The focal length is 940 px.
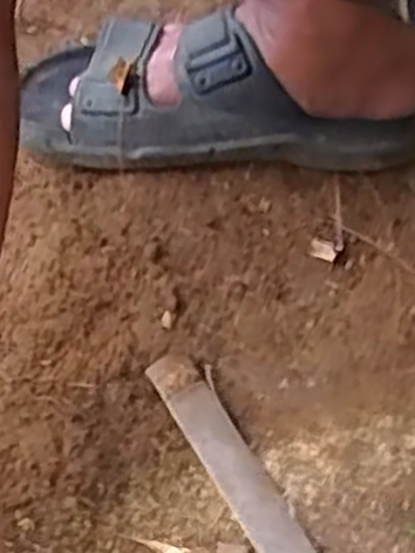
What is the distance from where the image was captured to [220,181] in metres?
0.646

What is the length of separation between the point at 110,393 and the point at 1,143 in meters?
0.189

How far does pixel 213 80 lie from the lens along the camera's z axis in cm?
61.2

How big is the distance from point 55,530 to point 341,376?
0.191 meters

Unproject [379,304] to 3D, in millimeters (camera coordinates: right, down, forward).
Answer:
(106, 18, 595)

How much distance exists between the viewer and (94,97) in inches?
24.21

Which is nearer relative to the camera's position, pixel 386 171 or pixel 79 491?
pixel 79 491

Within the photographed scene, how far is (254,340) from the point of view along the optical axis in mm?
571

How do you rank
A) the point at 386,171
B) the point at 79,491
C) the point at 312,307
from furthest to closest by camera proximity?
the point at 386,171, the point at 312,307, the point at 79,491

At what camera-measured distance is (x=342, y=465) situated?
51.5cm

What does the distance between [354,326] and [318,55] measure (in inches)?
6.50

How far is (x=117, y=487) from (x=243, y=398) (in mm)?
93

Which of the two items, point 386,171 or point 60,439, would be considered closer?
point 60,439

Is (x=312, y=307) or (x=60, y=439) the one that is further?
(x=312, y=307)

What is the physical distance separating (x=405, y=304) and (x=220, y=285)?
0.373ft

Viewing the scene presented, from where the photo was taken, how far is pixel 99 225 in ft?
2.010

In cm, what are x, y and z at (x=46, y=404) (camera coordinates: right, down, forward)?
(-9.0, 7.2, 51.9)

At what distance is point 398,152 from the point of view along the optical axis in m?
0.655

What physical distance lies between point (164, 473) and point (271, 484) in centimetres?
5.8

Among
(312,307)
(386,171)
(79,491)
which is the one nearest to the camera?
(79,491)

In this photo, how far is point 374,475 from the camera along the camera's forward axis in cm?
51.3

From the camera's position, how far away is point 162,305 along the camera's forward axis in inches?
22.93

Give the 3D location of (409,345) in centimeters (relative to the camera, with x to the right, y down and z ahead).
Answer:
(12.0, 4.2, 57.1)
